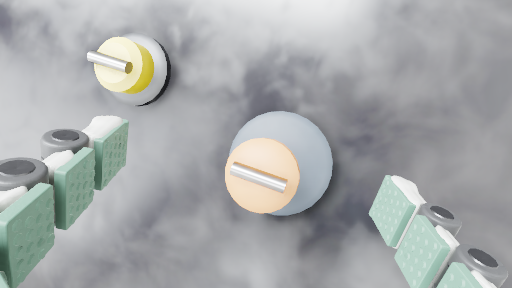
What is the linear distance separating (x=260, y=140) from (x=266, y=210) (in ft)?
0.11

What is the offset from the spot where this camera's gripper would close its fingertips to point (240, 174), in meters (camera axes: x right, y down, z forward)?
(-0.007, 0.002, -0.001)

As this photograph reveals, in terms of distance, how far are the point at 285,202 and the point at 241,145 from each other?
0.03 m

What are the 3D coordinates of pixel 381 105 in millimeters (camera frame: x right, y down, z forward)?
(78, -24, 204)

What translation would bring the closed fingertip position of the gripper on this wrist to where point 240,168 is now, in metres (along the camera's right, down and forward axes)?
(-0.007, 0.000, -0.001)

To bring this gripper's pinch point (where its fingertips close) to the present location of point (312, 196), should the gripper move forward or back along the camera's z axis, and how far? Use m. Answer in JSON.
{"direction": "forward", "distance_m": 0.055}

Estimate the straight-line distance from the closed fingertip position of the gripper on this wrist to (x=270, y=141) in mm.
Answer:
15

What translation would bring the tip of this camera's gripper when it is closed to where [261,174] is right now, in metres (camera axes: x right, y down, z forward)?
(0.002, 0.002, -0.002)

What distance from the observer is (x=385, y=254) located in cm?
20.7

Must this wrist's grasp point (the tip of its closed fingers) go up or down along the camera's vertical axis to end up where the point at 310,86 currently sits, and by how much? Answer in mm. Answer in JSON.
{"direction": "up", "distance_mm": 49}

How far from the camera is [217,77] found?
0.742 feet

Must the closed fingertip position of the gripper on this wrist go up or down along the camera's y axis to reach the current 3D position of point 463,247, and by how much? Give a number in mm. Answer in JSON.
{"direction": "down", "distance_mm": 22}

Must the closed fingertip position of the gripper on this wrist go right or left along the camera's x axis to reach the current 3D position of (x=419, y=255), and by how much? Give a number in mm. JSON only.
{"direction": "right", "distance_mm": 58}

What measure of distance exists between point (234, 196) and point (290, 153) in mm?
34

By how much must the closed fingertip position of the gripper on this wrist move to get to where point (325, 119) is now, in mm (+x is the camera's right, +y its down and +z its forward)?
(45, -27, 62)

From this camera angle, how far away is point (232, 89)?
0.735 ft

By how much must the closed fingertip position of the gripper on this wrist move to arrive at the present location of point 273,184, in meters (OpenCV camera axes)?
(0.008, 0.007, -0.004)

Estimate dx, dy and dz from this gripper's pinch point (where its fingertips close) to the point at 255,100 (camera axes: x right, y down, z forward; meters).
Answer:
(0.000, -0.041, 0.072)

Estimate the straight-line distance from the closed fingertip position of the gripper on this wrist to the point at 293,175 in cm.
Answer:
1.7

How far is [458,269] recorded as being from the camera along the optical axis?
98 mm
